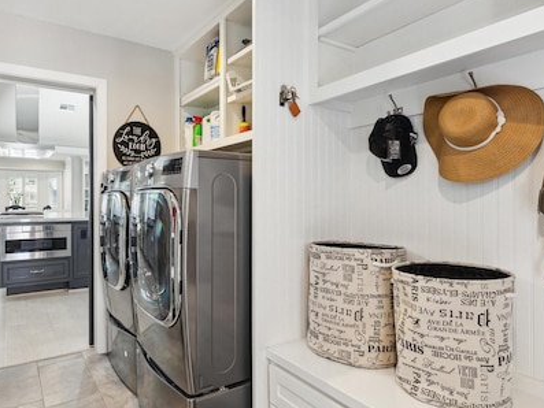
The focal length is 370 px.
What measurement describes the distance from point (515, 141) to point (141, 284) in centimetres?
179

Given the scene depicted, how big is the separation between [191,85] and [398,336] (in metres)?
2.60

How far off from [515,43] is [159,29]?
93.5 inches

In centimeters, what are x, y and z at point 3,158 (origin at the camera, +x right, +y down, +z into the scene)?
(-765, -131, 974)

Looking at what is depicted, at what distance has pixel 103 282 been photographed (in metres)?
2.78

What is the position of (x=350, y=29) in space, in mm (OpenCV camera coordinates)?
(381, -878, 1844)

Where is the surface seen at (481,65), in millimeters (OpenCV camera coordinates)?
(791, -539, 1476)

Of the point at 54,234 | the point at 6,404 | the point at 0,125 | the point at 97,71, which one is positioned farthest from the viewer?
the point at 0,125

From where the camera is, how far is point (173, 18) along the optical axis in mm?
2559

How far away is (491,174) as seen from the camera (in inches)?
58.5

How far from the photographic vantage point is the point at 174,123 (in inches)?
124

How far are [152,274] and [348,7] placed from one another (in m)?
1.79

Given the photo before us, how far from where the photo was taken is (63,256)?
15.4 feet

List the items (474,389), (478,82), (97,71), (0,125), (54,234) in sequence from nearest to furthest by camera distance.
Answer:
(474,389)
(478,82)
(97,71)
(54,234)
(0,125)

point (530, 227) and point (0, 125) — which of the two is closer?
point (530, 227)

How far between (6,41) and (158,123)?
4.02 feet

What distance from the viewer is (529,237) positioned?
145 cm

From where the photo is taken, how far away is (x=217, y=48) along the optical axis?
257 centimetres

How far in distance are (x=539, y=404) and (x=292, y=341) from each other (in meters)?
0.90

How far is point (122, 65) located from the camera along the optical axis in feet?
9.42

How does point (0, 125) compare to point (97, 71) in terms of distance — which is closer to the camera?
point (97, 71)

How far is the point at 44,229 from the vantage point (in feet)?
14.9

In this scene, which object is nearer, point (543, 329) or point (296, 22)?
point (543, 329)
